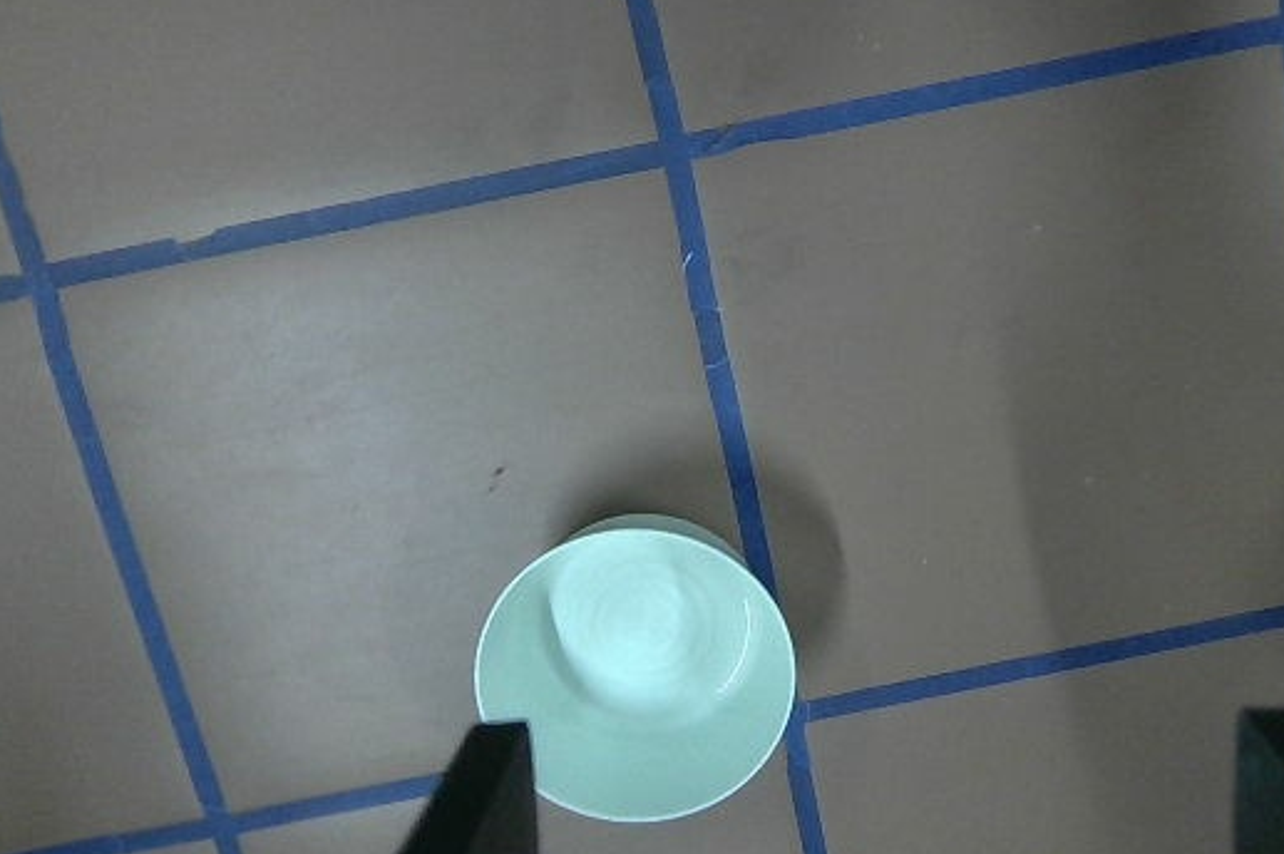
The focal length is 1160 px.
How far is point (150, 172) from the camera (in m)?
0.424
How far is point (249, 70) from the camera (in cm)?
41.7
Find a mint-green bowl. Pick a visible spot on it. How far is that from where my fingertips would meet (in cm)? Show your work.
Where the fingertips would meet: at (877, 741), depth ≈ 16.0 cm
Mint-green bowl: at (642, 649), depth ≈ 47.2 cm
Forward = object depth - fingertip depth = 47.2 - 16.0 = 31.2 cm
Right of the fingertips ≈ -7.3 cm
Down from the fingertips ≈ 7.5 cm
Total distance = √(forward² + right² + down²) = √(31.2² + (-7.3)² + 7.5²) = 32.9 cm
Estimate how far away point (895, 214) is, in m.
0.437
